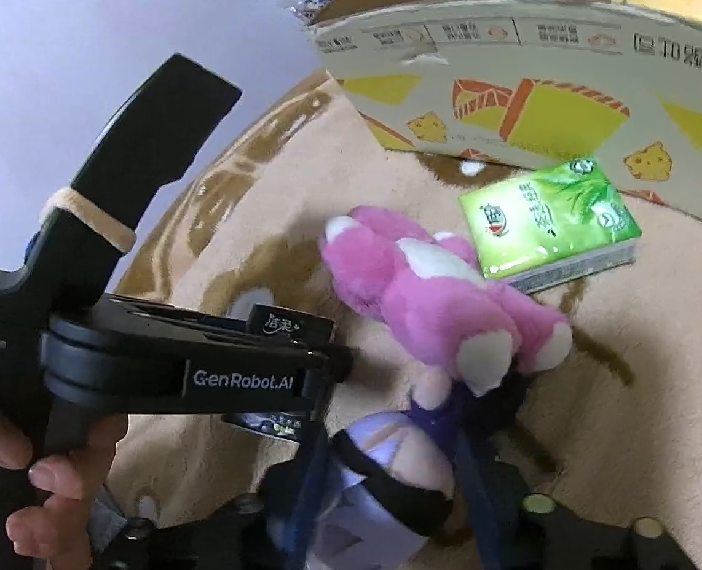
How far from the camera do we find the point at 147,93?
84 mm

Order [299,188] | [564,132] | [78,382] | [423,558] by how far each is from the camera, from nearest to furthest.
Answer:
[78,382] → [423,558] → [564,132] → [299,188]

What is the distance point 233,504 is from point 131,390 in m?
0.04

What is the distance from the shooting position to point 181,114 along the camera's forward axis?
0.307 feet

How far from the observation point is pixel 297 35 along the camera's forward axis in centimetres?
105.7

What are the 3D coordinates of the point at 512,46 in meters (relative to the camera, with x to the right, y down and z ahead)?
(0.062, -0.102, 0.124)

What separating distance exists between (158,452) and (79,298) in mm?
196

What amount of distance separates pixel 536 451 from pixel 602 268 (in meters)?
0.09

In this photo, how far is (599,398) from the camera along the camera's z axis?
0.408 feet

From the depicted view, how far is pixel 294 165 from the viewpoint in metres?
0.31

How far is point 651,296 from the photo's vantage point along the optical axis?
0.13 m

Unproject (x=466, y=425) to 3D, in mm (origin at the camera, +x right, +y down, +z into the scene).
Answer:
(36, 44, 110)

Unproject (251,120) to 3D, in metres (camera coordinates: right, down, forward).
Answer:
(-0.333, -0.545, 1.134)

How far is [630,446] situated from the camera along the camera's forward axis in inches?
4.27

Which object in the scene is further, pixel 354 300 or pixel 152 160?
pixel 354 300

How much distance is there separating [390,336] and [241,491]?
11.8 centimetres

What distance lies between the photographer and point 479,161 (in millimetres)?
219

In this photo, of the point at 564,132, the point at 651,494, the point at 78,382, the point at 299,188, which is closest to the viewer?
the point at 78,382

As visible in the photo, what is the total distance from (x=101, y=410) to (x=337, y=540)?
0.247 ft

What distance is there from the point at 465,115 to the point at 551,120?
0.05 metres

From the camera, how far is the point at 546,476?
12.0 centimetres

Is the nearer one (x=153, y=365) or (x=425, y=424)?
(x=153, y=365)

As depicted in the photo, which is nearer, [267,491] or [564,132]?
[267,491]
